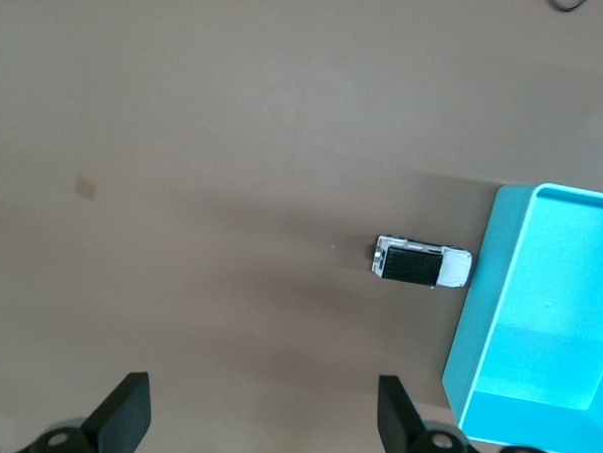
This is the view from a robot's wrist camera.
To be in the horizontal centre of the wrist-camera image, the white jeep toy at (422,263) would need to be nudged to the left.
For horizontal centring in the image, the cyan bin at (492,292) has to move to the left.
